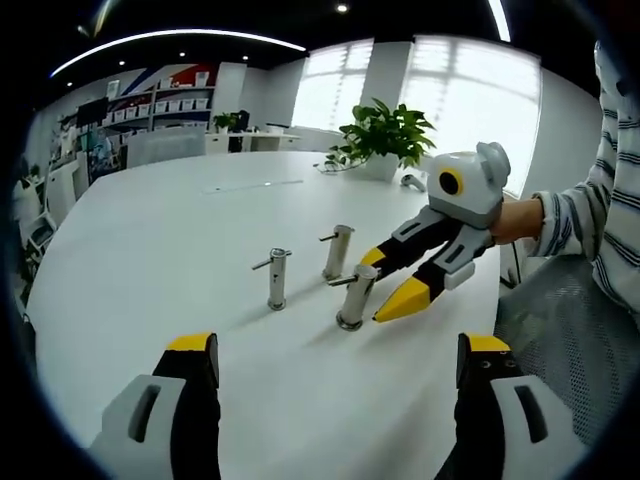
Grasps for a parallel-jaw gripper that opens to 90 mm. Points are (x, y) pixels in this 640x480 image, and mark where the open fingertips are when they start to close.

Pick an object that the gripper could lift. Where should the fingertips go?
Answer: [[302, 292], [390, 299]]

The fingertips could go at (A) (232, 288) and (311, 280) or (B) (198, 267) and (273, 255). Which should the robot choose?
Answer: A

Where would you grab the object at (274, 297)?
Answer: [[228, 288], [311, 273]]

